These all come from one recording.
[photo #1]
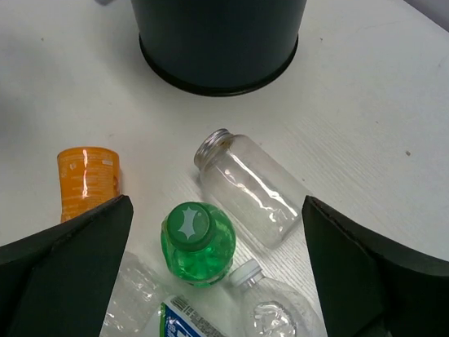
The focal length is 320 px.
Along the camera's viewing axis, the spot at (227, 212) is 37 cm out.
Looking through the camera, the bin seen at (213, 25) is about 33 cm away.
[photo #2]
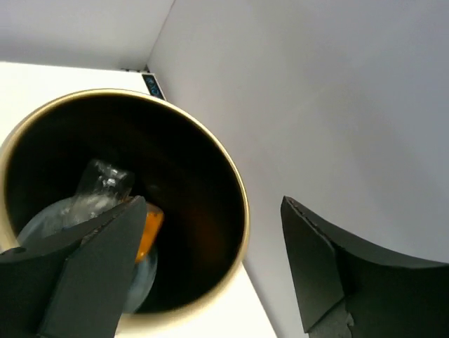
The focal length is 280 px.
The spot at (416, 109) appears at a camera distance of 33 cm.
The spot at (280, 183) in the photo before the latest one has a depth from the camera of 35 cm.
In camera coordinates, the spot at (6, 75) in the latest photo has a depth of 49 cm.
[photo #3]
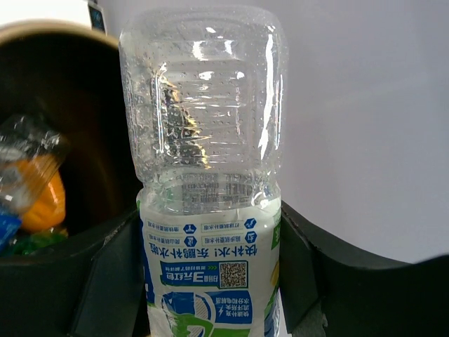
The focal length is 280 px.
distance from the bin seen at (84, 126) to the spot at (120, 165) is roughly 6 cm
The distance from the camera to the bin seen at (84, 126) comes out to 28 cm.
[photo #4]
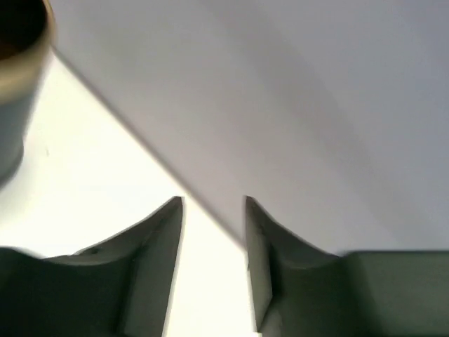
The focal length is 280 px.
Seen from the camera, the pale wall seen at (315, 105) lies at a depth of 43 cm.
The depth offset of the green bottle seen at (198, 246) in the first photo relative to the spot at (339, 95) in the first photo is -23 cm.
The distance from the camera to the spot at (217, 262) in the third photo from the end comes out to 29 cm.
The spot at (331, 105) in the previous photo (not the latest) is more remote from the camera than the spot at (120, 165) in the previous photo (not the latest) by 9 cm.
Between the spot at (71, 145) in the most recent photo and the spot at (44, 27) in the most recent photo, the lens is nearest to the spot at (44, 27) in the most recent photo.
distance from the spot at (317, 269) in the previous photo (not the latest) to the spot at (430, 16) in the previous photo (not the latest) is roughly 42 cm
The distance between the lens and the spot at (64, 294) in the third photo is 6 cm.
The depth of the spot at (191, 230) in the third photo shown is 10 cm.
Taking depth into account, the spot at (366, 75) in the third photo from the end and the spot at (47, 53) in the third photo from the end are 61 cm apart.
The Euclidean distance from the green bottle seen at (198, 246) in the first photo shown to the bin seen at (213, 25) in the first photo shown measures 23 cm.
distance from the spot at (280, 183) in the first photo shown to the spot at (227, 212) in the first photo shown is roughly 7 cm
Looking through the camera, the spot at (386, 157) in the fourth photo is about 44 cm away.
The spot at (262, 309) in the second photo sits 56 cm from the camera.
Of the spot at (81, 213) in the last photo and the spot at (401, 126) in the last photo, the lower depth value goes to the spot at (401, 126) in the last photo.
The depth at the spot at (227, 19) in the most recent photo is 41 cm.
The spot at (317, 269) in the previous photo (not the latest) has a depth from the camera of 8 cm.
